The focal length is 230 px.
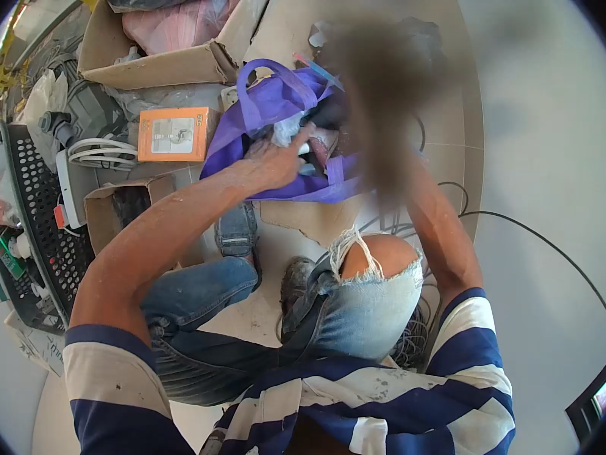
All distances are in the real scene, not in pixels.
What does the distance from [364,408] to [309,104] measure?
14.91 inches

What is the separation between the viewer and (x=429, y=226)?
0.955ft

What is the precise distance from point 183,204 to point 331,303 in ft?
0.65

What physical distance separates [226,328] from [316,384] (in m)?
0.60

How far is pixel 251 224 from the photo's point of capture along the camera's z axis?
0.56 m

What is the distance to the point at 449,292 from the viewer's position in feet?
0.89

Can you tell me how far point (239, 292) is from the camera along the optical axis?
1.545ft

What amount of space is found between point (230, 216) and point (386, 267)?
435 millimetres

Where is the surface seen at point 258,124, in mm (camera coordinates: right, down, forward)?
(-60, -142, 295)

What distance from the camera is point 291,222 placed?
59.9 centimetres

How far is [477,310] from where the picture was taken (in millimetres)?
210

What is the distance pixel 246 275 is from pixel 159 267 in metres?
0.32

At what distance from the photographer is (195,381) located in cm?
25.4

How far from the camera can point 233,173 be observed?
293mm

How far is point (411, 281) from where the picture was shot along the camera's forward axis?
8.42 inches

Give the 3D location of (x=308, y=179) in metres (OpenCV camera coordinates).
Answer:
(0.010, -0.086, 0.419)

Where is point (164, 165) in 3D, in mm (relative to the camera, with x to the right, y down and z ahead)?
(-345, -157, 495)

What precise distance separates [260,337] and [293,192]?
585mm
